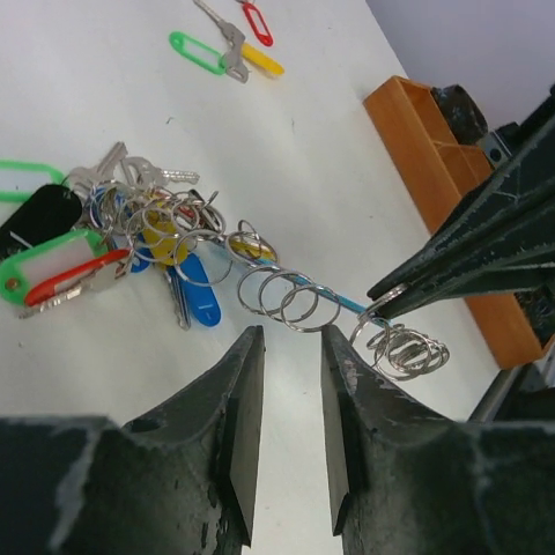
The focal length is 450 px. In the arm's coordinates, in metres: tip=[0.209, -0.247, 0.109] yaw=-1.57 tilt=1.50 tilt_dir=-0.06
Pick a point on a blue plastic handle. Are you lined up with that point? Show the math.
Blue plastic handle: at (200, 297)
Going straight down, the gripper lands at: (149, 408)
Gap right in the image ~ 0.014 m
Gap up in the image ~ 0.062 m
Image right, in the arm's axes = (cos(yaw), sin(yaw)) = (cos(-1.57), sin(-1.57)) = (0.001, -1.000)
Image up, in the arm's axes = (-sin(yaw), cos(yaw)) = (1.000, 0.001)
Move = gap right * image right + gap up * image up = 0.014 * (0.001, -1.000) + 0.062 * (1.000, 0.001) = (0.062, -0.014) m
Goal = tip + move = (0.209, -0.247) + (0.062, -0.014) = (0.271, -0.261) m
Distance to move = sqrt(0.062**2 + (-0.014)**2) = 0.064 m
Lined up (within 0.02 m)? 0.064 >= 0.02, so no
